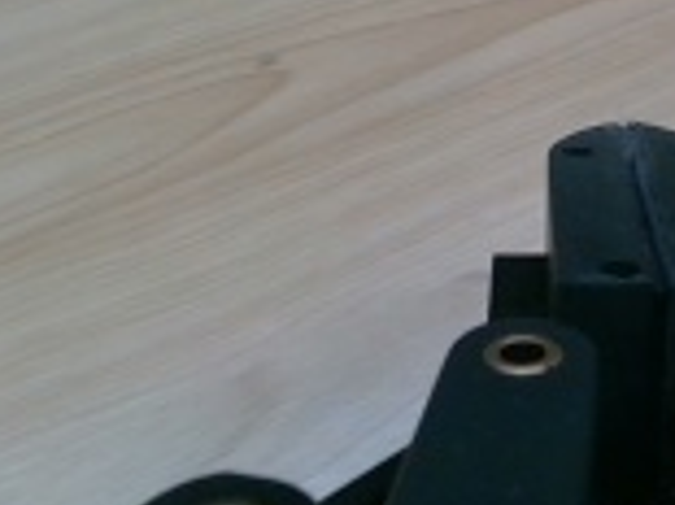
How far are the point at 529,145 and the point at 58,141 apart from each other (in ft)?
0.297

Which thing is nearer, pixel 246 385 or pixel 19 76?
pixel 246 385

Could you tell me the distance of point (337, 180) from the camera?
0.587 feet

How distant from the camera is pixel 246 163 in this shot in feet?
0.605

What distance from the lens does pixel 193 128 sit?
191mm

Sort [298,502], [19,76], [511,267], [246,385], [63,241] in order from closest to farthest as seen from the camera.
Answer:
[298,502]
[511,267]
[246,385]
[63,241]
[19,76]

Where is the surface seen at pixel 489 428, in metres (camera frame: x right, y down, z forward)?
(0.011, 0.012, 0.065)

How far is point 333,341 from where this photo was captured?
16.2 centimetres

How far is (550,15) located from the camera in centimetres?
19.3

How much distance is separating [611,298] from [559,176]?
0.090 ft

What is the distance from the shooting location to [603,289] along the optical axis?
0.080 m

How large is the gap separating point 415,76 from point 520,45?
0.075 ft

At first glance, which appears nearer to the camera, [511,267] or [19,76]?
[511,267]

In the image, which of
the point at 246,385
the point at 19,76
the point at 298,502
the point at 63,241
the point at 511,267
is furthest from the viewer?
the point at 19,76

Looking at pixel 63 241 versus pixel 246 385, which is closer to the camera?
pixel 246 385

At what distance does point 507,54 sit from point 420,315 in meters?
0.061

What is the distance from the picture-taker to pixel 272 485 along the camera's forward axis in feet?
0.215

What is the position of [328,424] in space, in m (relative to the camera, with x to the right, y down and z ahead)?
(0.000, 0.027, 0.155)

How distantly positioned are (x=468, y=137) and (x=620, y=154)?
0.069 metres

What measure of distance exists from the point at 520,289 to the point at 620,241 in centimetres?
1.4

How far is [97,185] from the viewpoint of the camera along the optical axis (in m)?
0.188

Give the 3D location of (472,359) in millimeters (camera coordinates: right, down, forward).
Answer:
(11, 8, 73)

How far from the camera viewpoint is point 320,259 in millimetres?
171
